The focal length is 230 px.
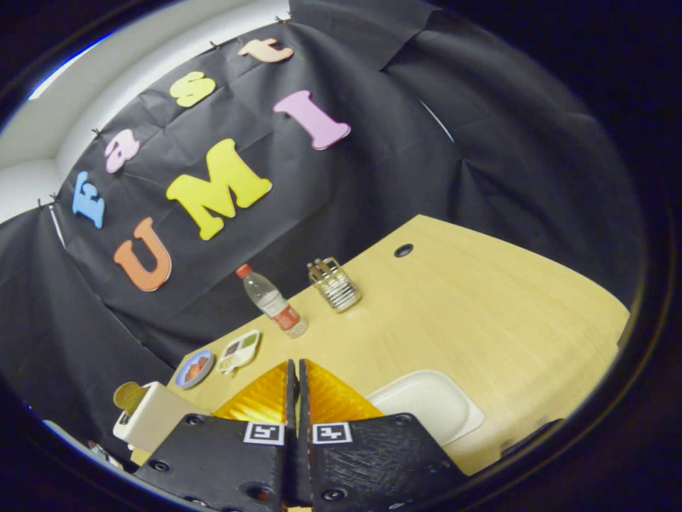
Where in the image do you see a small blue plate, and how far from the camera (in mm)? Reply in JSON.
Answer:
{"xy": [195, 368], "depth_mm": 569}

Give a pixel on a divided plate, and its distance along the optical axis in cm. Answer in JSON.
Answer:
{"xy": [240, 350], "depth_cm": 56.8}

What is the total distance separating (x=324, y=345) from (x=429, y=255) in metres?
0.332

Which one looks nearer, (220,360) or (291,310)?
(291,310)

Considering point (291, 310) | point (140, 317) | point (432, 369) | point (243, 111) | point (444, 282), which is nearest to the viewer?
point (432, 369)

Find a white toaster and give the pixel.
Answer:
(153, 419)

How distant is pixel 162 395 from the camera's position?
0.242 meters

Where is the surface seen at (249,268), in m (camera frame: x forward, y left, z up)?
(0.471, 0.200, -0.031)

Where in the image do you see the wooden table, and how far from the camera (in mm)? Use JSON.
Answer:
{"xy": [484, 306], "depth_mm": 292}

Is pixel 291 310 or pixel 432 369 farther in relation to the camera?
pixel 291 310

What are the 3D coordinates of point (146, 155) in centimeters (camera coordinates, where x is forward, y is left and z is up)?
(61.6, 81.2, 52.1)

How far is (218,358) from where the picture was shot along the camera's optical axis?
630mm

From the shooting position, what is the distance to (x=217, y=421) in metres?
0.054

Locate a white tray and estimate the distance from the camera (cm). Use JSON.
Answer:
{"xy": [431, 406], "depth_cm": 18.9}

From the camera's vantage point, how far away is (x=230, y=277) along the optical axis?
83.5 cm

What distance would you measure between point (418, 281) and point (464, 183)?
70.2 cm

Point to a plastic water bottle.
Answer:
[273,301]

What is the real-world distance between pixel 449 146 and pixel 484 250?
0.683 meters

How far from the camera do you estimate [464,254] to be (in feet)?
1.427

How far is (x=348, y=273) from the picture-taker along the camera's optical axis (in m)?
0.702

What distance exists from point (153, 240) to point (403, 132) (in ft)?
3.820

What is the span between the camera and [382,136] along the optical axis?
0.783 meters

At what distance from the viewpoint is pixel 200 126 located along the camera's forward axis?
2.141 feet
